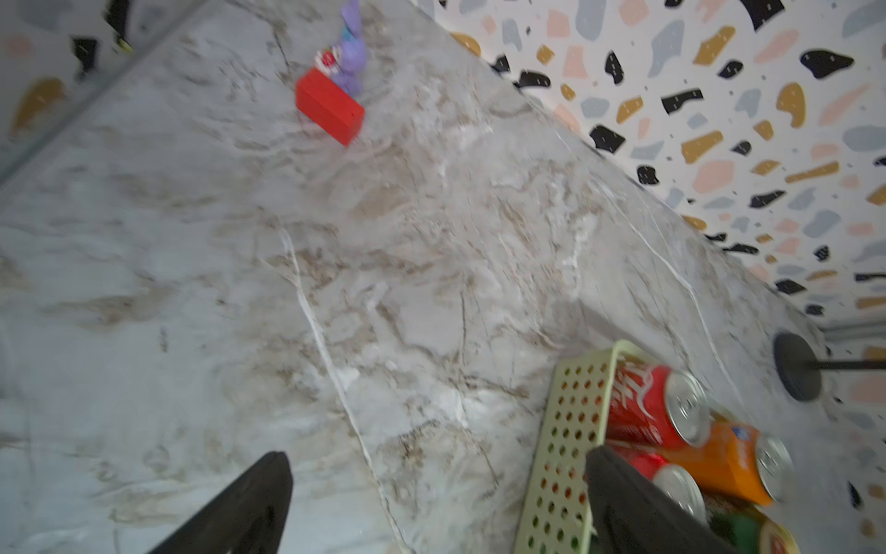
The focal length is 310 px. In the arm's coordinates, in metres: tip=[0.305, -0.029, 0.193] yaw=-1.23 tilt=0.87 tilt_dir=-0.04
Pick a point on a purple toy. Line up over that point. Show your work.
Purple toy: pixel (352, 56)
Where the gripper would land: (348, 424)
Error right in the image ≈ -0.029 m
Error up in the image ≈ 0.302 m
Image right, in the arm's axes = (cos(yaw), sin(yaw)) = (cos(-1.23), sin(-1.23)) = (0.334, -0.942)
Image up, in the arm's axes = (-sin(yaw), cos(yaw)) = (0.942, 0.334)
Move = error right × image right + error up × image up = -0.029 × (0.334, -0.942) + 0.302 × (0.942, 0.334) = (0.275, 0.128) m
Goal = tip + move = (0.305, -0.029) + (0.275, 0.128) = (0.580, 0.099) m
Length of the move = √(0.275² + 0.128²) = 0.303 m
Lined up before moving (within 0.02 m)? 0.303 ≥ 0.02, so no
